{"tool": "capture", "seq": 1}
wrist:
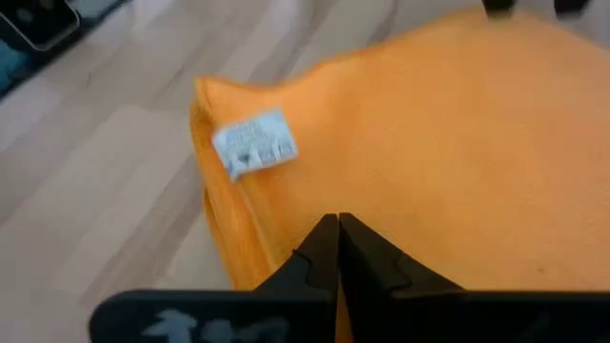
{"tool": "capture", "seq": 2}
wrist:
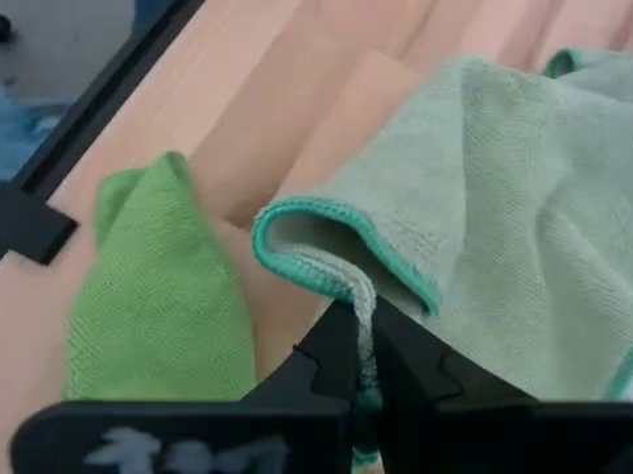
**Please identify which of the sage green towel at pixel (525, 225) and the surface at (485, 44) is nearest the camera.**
the sage green towel at pixel (525, 225)

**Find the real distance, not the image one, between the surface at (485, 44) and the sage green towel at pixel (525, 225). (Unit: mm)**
approximately 123 millimeters

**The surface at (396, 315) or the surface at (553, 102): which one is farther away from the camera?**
the surface at (553, 102)

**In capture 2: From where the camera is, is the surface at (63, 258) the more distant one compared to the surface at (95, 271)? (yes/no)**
yes

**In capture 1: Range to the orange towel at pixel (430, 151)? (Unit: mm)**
approximately 135 millimeters

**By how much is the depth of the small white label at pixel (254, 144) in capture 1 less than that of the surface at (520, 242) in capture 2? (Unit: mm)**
87 millimeters

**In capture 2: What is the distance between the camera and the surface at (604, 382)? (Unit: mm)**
approximately 193 millimeters

